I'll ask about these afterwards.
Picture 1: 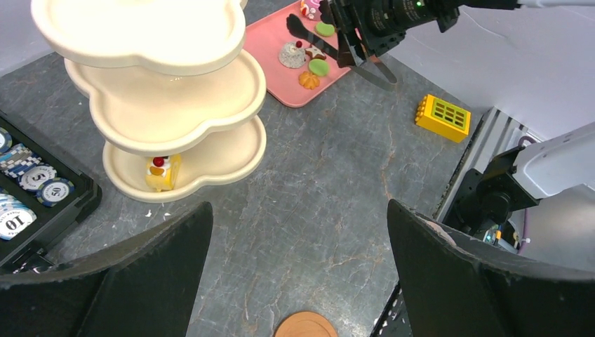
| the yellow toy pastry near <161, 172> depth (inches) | 16.2 |
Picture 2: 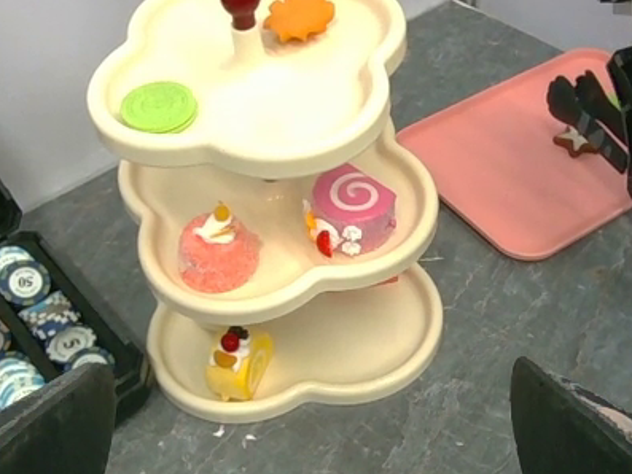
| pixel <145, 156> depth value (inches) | 15.3 |
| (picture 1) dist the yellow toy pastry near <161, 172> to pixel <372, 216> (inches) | 12.9 |
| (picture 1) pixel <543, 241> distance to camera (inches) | 21.2 |
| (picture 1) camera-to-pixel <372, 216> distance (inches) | 19.7 |
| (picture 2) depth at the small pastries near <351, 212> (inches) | 18.1 |
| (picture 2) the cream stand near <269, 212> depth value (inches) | 19.2 |
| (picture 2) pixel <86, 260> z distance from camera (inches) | 26.2 |
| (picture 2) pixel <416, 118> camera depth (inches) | 30.7 |
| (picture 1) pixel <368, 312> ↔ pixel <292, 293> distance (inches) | 4.4 |
